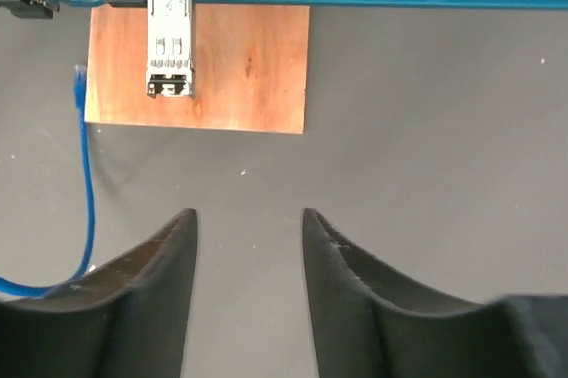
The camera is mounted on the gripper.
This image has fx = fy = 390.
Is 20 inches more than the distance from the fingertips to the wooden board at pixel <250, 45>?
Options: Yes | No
Yes

